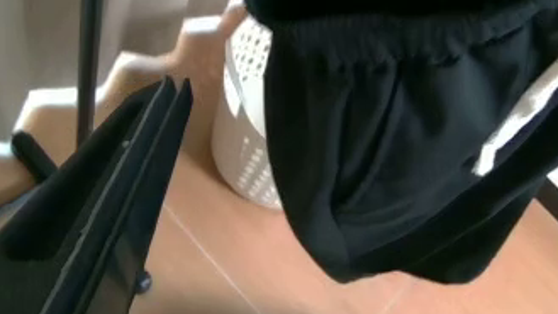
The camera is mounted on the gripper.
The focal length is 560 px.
<question>Estimate the camera's range to the spot at (233, 16). Tell me briefly.</question>
<answer>Roughly 4.8 feet from the viewpoint.</answer>
<question>depth of the spot at (12, 82)
Tell me briefly.</question>
<answer>Close to 3.3 feet.</answer>
<question>distance from the spot at (241, 209) to the spot at (224, 246)? Tell me briefly.</question>
<answer>I'd say 0.3 feet.</answer>
<question>how far away is the spot at (124, 77) from the camera in this shot
Tell me briefly.</question>
<answer>Depth: 4.3 feet.</answer>
